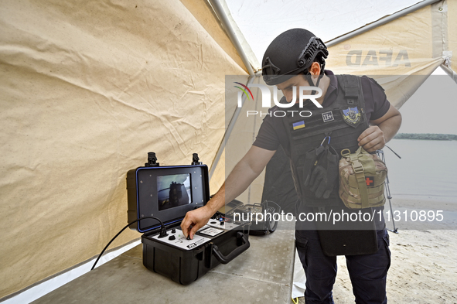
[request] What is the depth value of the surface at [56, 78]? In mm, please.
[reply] 755
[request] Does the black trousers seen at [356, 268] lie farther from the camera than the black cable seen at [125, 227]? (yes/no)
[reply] yes
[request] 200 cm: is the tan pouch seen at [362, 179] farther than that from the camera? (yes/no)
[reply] no
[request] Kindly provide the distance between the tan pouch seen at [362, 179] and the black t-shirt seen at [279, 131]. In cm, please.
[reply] 40.6
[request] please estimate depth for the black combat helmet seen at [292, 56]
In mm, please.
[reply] 1014
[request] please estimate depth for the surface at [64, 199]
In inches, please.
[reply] 33.3
